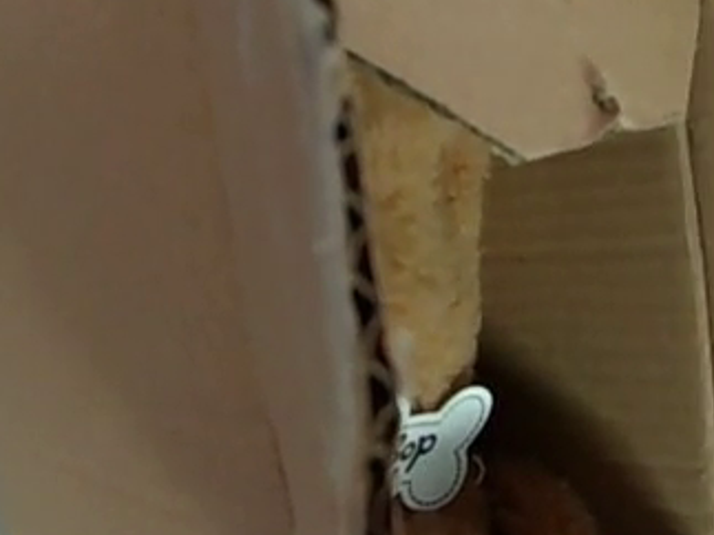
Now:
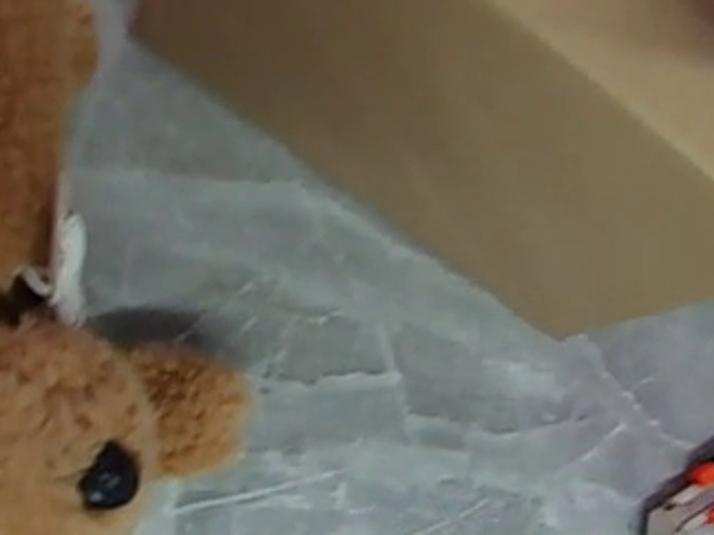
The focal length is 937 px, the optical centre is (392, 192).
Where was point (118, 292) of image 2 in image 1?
hidden
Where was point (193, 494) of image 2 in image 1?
hidden
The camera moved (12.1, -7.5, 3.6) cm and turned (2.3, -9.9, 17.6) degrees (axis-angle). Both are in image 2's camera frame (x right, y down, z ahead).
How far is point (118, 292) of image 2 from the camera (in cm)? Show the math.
Same point in image 1: hidden, so can't triangulate
Estimated depth ≈ 33.3 cm
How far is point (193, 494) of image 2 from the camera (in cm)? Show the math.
Same point in image 1: hidden, so can't triangulate
Estimated depth ≈ 32.0 cm
